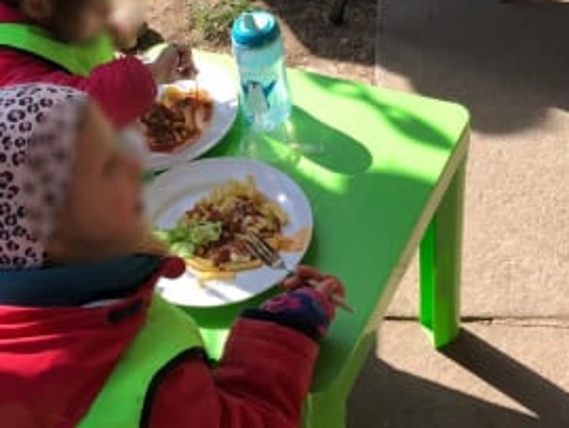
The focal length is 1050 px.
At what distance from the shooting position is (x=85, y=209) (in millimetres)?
1281

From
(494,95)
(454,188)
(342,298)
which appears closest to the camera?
(342,298)

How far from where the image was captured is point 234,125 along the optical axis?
1.99 meters

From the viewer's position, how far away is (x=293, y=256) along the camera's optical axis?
171 centimetres

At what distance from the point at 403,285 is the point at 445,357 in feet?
0.77

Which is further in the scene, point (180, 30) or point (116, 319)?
point (180, 30)

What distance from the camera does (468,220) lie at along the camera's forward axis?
9.27 feet

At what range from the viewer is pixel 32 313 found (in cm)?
128

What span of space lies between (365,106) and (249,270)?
0.45m

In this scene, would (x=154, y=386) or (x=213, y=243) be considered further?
(x=213, y=243)

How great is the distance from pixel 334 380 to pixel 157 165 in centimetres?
55

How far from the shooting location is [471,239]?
278cm

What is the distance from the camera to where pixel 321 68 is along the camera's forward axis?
3.30 m

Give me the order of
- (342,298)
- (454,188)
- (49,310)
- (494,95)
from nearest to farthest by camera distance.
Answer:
(49,310), (342,298), (454,188), (494,95)

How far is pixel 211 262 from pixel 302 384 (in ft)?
0.95

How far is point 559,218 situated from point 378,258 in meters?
1.21

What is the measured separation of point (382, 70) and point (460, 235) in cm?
110

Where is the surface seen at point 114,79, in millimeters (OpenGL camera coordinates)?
(-299, 238, -1823)

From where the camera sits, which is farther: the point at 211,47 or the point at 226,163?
the point at 211,47

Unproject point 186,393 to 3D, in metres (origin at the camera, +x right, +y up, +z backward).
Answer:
(-0.13, -0.23, -1.35)

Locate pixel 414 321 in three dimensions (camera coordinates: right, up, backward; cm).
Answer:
(31, -26, -263)

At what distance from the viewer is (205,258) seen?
1.72m

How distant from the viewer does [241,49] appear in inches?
73.6
